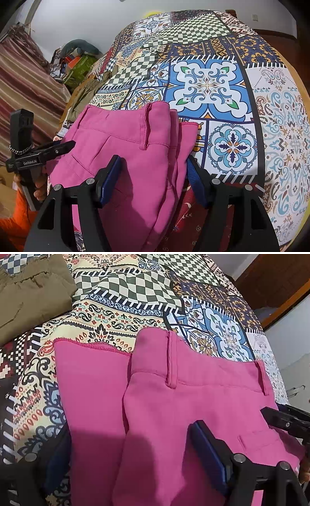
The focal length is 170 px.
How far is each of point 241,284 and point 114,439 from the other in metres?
2.482

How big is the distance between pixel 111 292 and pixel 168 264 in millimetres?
250

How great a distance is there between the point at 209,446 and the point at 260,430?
10.0cm

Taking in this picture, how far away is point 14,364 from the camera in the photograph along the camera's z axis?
0.427ft

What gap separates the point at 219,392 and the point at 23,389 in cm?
16.1

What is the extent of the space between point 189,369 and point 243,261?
8.202ft

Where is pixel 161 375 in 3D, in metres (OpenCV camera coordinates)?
(0.005, -0.003, 0.124)

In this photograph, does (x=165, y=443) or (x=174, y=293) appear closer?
(x=165, y=443)

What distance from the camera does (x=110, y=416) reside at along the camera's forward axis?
10.4 cm

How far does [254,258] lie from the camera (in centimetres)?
153.3

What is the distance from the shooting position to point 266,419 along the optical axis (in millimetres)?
167

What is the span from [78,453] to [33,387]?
0.064m

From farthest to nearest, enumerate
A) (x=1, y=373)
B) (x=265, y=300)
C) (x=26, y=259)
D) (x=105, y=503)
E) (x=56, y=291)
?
(x=265, y=300) → (x=26, y=259) → (x=56, y=291) → (x=1, y=373) → (x=105, y=503)

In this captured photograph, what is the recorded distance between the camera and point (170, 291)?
0.871 feet

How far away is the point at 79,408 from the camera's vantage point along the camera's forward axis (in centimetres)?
9.9

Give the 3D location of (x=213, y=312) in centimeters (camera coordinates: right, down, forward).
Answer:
(11.5, -12.7, 30.0)

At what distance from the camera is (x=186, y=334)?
0.225 metres

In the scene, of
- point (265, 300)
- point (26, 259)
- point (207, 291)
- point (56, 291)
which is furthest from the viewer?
point (265, 300)

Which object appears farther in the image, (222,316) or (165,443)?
(222,316)

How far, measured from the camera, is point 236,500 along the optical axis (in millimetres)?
51

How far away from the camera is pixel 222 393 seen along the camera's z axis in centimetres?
14.8

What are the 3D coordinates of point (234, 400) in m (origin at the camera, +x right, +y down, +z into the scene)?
(0.076, 0.019, 0.152)

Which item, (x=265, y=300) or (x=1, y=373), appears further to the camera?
(x=265, y=300)
